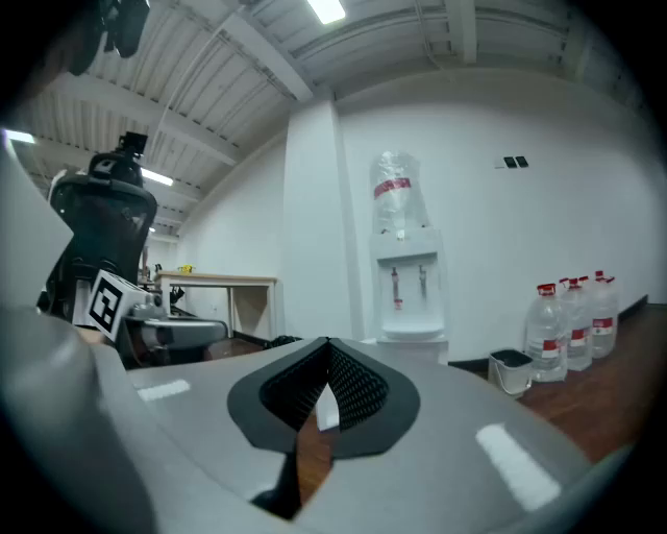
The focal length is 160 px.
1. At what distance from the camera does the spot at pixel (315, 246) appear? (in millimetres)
1031 millimetres
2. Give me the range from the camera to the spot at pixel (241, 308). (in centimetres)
174.9 centimetres
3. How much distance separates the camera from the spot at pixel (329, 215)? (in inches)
39.4 inches
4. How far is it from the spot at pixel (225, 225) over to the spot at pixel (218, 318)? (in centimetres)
142.1 centimetres
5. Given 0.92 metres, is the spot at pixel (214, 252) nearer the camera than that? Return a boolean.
false
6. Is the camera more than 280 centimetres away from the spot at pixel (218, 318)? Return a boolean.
false
